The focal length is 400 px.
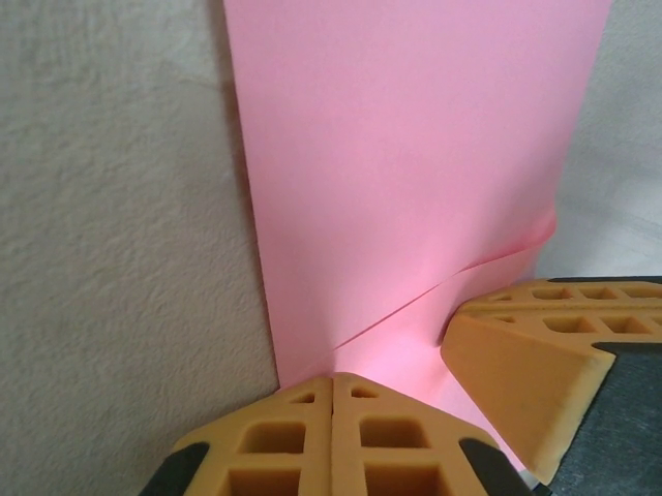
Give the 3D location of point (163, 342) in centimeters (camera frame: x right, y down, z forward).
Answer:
(-2.5, 1.5, 6.2)

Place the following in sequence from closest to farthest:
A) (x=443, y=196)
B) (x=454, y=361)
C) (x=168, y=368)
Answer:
(x=168, y=368), (x=443, y=196), (x=454, y=361)

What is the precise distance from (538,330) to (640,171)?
0.11 meters

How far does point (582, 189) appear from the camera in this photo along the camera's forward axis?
13.3 cm

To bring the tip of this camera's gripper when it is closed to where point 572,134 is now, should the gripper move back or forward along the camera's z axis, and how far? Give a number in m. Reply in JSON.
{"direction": "forward", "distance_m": 0.018}

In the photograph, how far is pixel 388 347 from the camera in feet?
0.34

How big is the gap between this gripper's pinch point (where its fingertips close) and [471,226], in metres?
0.05

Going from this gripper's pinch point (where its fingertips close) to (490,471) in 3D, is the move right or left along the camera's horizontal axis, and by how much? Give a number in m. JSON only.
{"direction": "right", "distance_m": 0.022}

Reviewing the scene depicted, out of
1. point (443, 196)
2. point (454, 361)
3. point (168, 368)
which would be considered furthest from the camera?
point (454, 361)

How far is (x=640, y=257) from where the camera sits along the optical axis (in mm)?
224

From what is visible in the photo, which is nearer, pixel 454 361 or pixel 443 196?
pixel 443 196

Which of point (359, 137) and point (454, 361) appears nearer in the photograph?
point (359, 137)

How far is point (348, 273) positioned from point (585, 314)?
0.07 meters

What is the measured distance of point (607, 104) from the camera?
0.12 metres

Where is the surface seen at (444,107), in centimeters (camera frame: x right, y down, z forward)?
(2.2, -2.6, 7.6)

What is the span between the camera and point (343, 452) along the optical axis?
0.197 ft

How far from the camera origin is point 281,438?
0.238 feet

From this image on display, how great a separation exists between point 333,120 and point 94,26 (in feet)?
0.11

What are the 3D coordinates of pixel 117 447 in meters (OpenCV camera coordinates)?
(-0.034, 0.033, 0.065)

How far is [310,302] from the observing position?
0.08 metres

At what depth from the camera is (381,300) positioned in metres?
0.09

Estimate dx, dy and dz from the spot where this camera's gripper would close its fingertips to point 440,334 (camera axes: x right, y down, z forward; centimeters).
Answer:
(3.2, -0.9, 2.2)

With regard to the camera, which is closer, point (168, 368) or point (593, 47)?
point (168, 368)

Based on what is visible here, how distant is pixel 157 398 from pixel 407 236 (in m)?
0.06

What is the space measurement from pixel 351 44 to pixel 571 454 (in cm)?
9.6

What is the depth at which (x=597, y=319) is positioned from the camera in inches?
3.87
